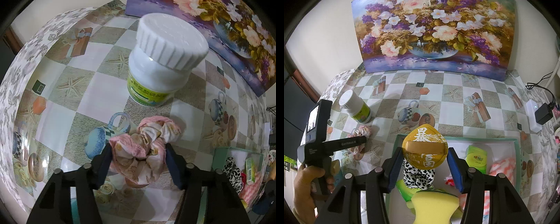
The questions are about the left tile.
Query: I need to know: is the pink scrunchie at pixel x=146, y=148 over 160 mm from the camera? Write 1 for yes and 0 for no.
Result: 0
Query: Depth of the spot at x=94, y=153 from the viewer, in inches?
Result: 4.8 in
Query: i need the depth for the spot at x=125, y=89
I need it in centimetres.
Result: 14.2 cm
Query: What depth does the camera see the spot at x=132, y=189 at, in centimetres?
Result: 11.7 cm
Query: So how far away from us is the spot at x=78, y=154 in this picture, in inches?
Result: 4.6 in
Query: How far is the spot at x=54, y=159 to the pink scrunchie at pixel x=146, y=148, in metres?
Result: 0.132 m
